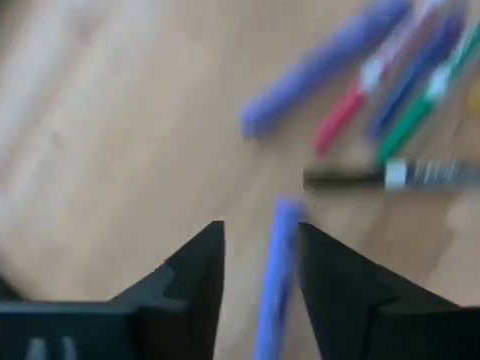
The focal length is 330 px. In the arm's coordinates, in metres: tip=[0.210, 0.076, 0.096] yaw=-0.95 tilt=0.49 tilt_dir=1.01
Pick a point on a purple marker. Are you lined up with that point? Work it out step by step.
Purple marker: pixel (290, 209)
Going straight down, the gripper lands at: (283, 228)
Error right in the image ≈ 0.004 m
Error up in the image ≈ 0.013 m
Image right, in the arm's axes = (cos(yaw), sin(yaw)) = (cos(-0.95), sin(-0.95)) = (0.582, -0.813)
Image up, in the arm's axes = (-sin(yaw), cos(yaw)) = (0.813, 0.582)
Move = error right × image right + error up × image up = 0.004 × (0.582, -0.813) + 0.013 × (0.813, 0.582) = (0.013, 0.004) m
Goal = tip + move = (0.210, 0.076) + (0.013, 0.004) = (0.223, 0.080) m
Length of the move = √(0.013² + 0.004²) = 0.014 m
Lined up (within 0.02 m)? 0.014 < 0.02, so yes
